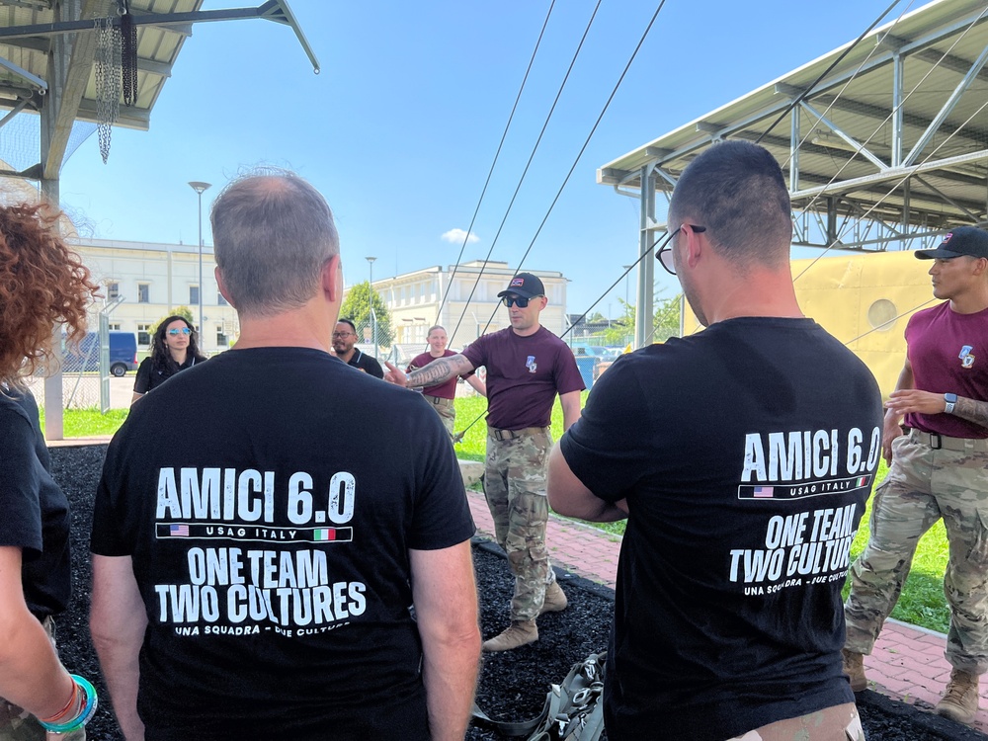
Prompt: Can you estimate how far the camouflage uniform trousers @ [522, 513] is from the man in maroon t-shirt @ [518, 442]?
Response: 0.34 m

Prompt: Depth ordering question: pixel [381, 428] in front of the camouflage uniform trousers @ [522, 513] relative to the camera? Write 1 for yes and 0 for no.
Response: 1

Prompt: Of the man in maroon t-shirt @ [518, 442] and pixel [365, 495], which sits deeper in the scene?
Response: the man in maroon t-shirt @ [518, 442]

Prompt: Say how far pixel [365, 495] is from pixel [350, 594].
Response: 0.24 m

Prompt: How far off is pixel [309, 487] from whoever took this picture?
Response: 1.94 m

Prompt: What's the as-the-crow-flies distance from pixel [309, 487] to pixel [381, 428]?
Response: 0.21 m

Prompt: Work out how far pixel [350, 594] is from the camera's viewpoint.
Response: 1.96 m

